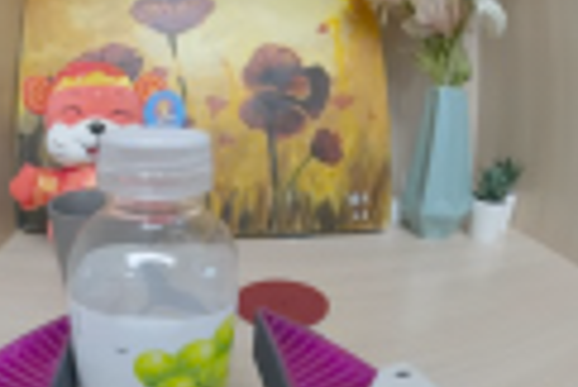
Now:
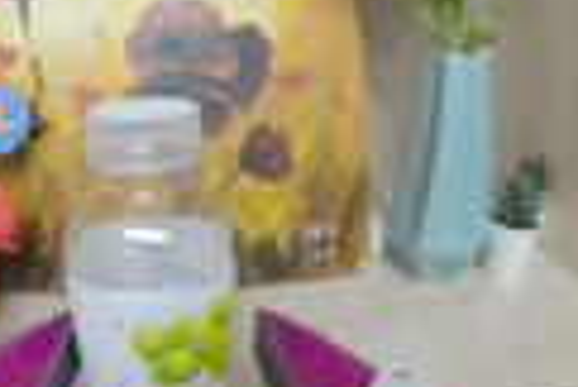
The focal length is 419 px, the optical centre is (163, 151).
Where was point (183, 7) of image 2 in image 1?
[278, 51]
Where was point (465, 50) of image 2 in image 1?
[451, 84]
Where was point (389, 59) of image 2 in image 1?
[404, 91]
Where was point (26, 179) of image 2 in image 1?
hidden
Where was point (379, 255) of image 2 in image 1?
[396, 223]
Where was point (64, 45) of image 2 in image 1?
[201, 69]
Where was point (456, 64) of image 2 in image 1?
[445, 94]
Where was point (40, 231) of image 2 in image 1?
hidden
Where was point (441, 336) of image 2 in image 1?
[439, 263]
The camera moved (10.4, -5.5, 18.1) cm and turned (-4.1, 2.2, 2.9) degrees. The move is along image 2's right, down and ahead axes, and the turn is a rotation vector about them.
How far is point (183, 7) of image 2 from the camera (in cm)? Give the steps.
Match in image 1: (278, 51)
Lens distortion: too large to triangulate
Depth by eye ~ 33.2 cm
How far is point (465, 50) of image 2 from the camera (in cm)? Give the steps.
Match in image 1: (451, 84)
Lens distortion: too large to triangulate
Depth by eye ~ 26.7 cm
